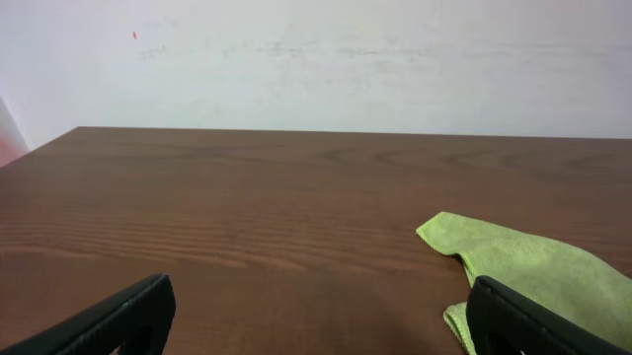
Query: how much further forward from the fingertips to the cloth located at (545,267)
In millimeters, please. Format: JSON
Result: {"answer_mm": 173}
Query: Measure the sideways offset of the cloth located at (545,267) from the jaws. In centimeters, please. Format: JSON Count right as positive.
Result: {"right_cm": 22.5}
